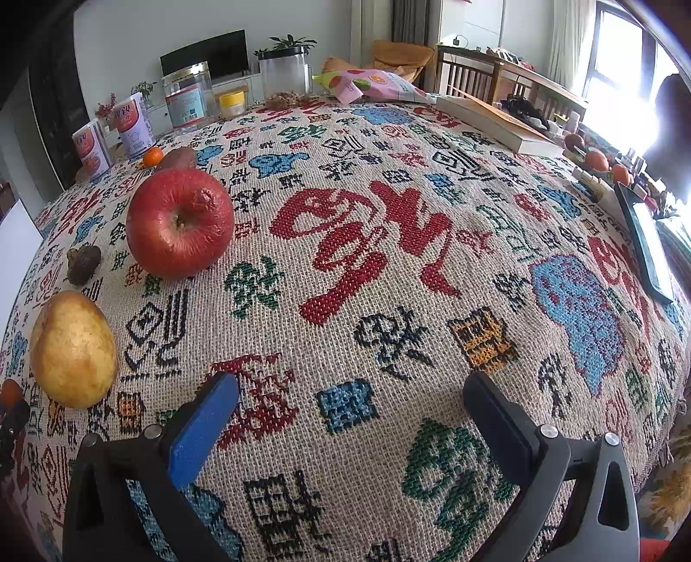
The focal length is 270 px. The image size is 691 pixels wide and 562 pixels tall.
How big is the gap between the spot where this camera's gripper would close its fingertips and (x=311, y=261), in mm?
65

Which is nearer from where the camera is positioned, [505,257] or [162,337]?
[162,337]

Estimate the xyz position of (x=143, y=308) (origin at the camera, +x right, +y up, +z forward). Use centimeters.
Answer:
(-13.0, -0.7, 13.1)

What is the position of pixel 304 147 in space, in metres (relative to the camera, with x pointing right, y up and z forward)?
(-0.048, 0.157, 0.245)

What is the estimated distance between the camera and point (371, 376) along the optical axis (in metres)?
0.112

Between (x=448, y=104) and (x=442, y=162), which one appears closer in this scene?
(x=442, y=162)

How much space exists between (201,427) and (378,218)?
0.515 feet

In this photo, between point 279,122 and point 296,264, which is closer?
point 296,264

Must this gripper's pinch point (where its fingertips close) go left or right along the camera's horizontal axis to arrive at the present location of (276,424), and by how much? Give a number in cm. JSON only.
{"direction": "left", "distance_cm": 3.2}

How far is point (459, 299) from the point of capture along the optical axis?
0.444ft

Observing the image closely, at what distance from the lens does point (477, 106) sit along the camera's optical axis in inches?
12.62

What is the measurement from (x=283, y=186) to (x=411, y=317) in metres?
0.147

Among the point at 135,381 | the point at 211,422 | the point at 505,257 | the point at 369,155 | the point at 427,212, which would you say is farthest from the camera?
the point at 369,155

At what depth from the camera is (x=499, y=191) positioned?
0.669ft

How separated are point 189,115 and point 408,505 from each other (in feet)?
1.784

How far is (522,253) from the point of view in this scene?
0.157m

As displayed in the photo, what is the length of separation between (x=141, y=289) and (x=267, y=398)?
0.121 m

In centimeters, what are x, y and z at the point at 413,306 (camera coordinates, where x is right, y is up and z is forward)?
(3.2, -0.5, 13.2)

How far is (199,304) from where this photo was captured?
133 mm

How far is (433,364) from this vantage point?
11.5 cm

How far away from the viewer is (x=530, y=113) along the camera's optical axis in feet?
1.677

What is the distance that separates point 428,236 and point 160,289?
0.177 meters

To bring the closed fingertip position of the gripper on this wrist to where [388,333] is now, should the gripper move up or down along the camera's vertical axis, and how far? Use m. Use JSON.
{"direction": "up", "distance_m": 0.020}

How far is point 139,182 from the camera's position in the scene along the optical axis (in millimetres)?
237

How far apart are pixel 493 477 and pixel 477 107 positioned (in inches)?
19.01

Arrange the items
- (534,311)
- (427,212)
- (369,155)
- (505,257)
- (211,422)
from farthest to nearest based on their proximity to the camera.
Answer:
(369,155), (427,212), (505,257), (534,311), (211,422)

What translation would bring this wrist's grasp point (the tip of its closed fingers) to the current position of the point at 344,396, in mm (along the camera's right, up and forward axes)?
(-3, -5, -22)
